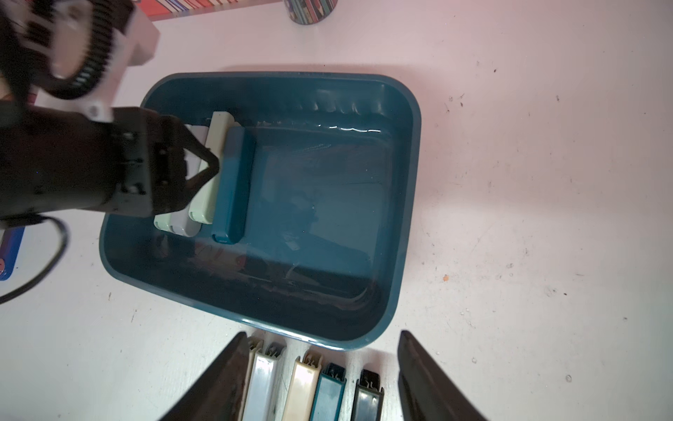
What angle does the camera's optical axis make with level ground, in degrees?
74
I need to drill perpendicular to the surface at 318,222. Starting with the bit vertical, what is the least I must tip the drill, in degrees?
1
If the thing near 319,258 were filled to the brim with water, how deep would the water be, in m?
0.069
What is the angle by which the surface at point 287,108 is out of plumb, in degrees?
10
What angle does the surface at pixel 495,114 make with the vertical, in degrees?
90
